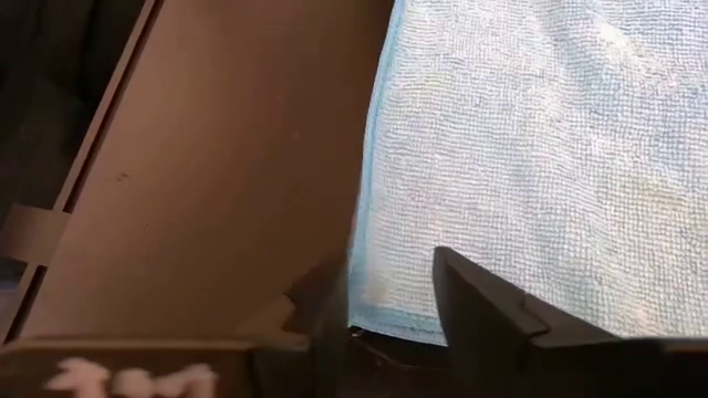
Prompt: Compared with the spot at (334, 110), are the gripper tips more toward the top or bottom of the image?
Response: Bottom.

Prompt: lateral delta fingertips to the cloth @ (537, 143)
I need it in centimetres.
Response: Right: 6.4 cm.

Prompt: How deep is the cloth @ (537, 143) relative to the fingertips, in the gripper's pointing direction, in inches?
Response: About 1.9 in.

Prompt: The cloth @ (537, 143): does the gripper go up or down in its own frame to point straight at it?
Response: Up.

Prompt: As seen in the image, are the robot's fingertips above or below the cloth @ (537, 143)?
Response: Below.

